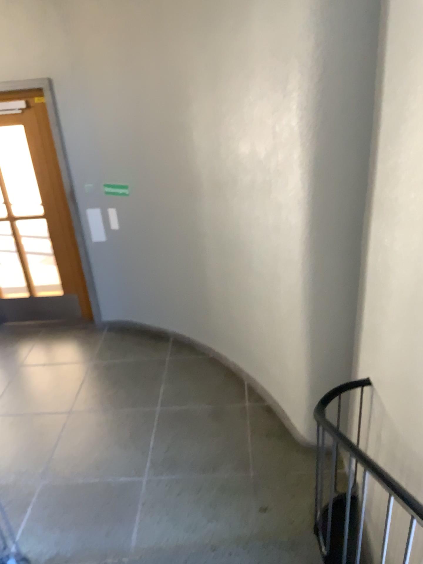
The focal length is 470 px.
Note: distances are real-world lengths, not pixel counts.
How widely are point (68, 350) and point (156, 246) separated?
1.38 m

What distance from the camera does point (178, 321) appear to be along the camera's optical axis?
465 centimetres

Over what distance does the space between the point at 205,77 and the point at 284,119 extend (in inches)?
36.5

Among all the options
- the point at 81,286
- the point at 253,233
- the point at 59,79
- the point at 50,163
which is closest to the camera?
the point at 253,233

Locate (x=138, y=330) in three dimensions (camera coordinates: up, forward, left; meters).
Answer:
(-0.57, 4.91, 0.75)

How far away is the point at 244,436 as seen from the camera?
11.4 ft

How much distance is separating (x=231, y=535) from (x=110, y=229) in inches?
114

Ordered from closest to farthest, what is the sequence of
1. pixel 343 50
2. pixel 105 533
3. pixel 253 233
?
pixel 343 50
pixel 105 533
pixel 253 233

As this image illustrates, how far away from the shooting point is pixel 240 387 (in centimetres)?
397

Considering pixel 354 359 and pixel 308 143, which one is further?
pixel 354 359

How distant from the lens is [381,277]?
2.30 m

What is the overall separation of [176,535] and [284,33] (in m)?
2.90

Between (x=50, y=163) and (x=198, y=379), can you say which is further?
(x=50, y=163)

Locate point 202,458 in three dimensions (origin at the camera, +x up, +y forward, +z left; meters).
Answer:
(-1.29, 3.32, 0.06)

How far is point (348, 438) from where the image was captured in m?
2.96

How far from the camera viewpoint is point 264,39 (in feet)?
8.63

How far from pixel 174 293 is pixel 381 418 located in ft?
8.21

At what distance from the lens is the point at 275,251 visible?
3160mm

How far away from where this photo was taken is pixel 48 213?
4.70 meters

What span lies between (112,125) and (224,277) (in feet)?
5.37

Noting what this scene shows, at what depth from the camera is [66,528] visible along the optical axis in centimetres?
292

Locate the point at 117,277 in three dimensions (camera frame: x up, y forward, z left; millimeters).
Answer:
(-18, 4852, 966)

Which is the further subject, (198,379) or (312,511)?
(198,379)
